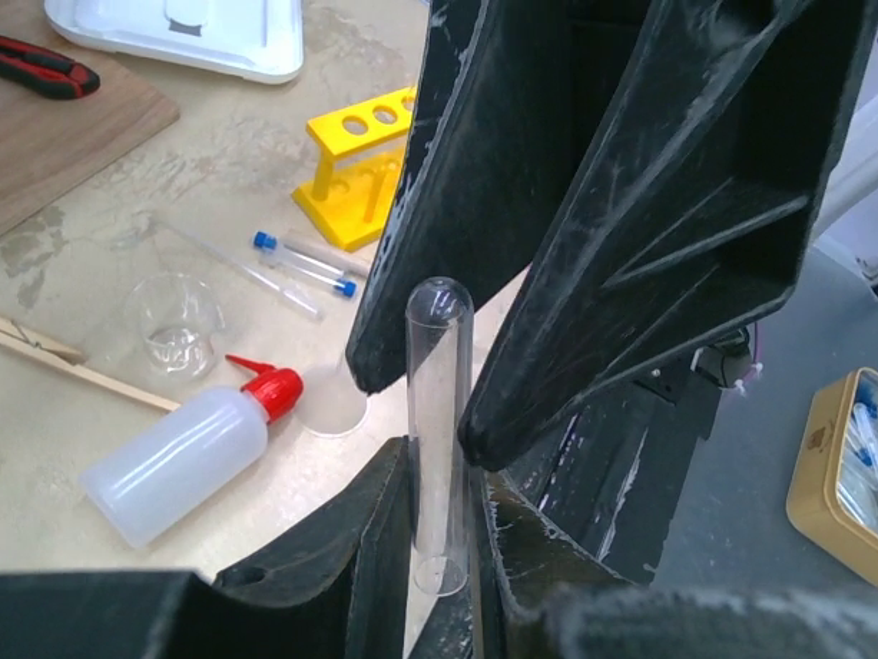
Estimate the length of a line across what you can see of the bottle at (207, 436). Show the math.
Actual size ≈ 14.5 cm
Endpoints: (107, 517), (290, 369)
Apparent size = √((290 - 107)² + (517 - 369)²) = 235 px
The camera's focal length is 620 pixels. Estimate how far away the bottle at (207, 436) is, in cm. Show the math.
Depth = focal length · actual size / apparent size = 620 · 14.5 / 235 = 38.3 cm
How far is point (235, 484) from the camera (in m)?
0.436
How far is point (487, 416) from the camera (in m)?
0.102
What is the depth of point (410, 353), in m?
0.117
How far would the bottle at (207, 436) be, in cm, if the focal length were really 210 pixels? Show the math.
Depth = focal length · actual size / apparent size = 210 · 14.5 / 235 = 13.0 cm
